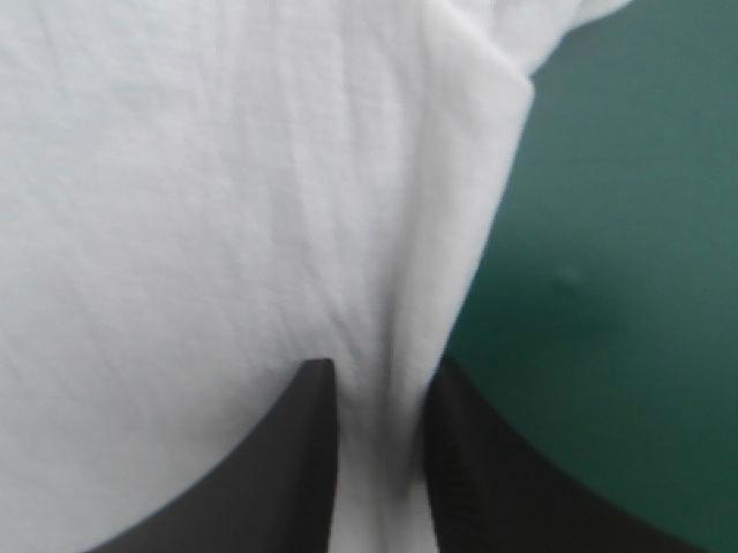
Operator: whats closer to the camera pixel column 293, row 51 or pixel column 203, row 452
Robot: pixel column 293, row 51
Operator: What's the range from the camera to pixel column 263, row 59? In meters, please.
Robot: about 0.095 m
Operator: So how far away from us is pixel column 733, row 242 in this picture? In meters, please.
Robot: about 0.104 m
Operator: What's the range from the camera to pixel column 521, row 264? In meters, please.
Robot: about 0.106 m
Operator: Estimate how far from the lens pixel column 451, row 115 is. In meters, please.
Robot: about 0.096 m
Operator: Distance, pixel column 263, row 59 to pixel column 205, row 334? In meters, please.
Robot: about 0.051 m
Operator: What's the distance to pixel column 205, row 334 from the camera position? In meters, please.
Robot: about 0.108 m
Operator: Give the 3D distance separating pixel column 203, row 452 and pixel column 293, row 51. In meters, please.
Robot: about 0.079 m
